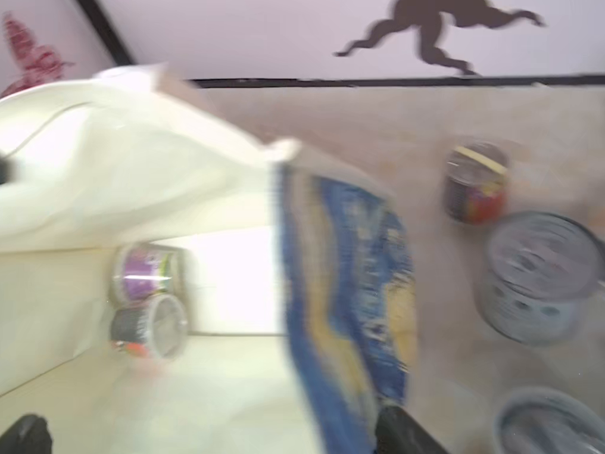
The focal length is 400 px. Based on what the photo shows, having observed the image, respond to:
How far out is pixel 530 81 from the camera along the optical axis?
592 mm

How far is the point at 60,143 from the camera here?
0.238 meters

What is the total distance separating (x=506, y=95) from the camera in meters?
0.583

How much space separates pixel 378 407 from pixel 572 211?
376 mm

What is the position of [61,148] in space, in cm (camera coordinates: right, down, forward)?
(-16.2, -4.9, 24.1)

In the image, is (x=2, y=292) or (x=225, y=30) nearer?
(x=2, y=292)

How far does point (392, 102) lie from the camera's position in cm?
62.8

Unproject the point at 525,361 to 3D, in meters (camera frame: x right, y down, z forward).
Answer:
(0.186, 0.108, 0.405)

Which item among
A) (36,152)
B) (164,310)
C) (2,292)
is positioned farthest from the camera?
(164,310)

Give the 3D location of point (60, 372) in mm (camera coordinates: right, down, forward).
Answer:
(-244, 138, 367)

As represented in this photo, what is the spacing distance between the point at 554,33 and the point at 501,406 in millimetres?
425

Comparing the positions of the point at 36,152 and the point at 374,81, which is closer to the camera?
the point at 36,152

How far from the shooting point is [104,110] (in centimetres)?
23.1

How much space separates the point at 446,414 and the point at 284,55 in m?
0.524

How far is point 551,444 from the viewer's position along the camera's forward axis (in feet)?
1.037

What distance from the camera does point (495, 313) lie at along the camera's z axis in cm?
40.2

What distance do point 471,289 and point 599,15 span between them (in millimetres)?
329

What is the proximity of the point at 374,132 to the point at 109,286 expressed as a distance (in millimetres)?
410

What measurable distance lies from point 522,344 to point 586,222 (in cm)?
13.9

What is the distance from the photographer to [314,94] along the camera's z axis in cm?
68.4

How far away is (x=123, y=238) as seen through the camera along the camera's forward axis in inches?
15.93

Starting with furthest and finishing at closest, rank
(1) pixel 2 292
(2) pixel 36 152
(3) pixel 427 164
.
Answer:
(3) pixel 427 164 > (1) pixel 2 292 > (2) pixel 36 152

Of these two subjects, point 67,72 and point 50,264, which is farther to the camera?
point 67,72
